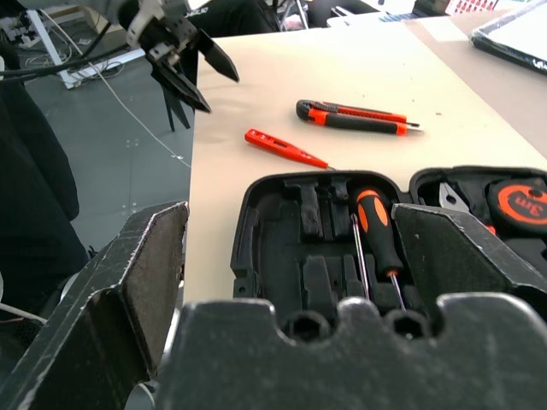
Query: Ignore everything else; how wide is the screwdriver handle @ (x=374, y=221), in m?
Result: 0.023 m
